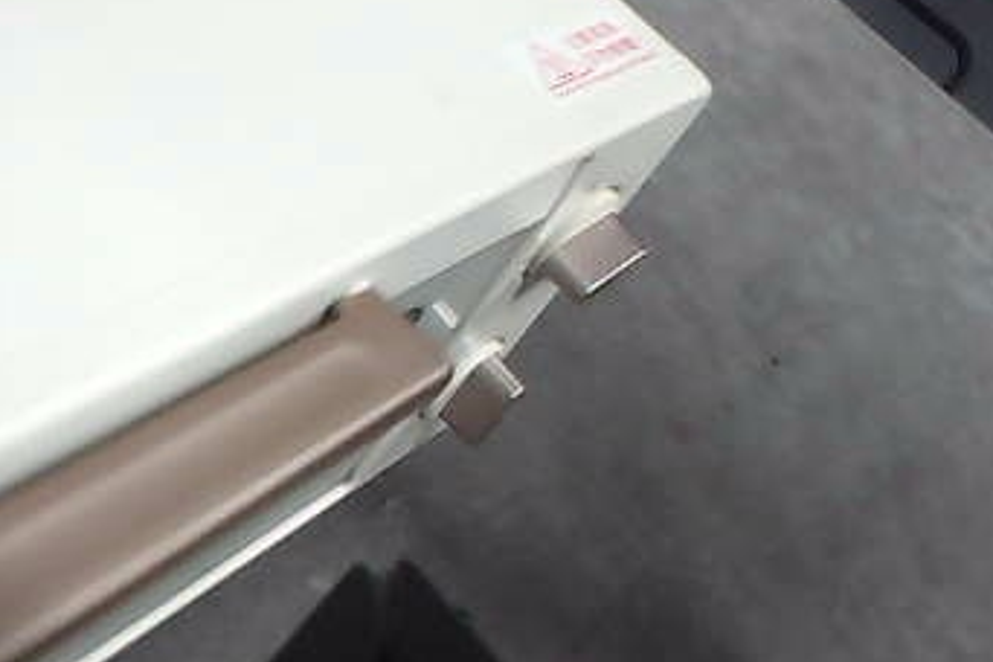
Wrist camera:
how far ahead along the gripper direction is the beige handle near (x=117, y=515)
9.0 cm
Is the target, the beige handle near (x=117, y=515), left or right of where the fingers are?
left
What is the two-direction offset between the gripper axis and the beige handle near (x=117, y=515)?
left 4.6 cm, then down 4.4 cm
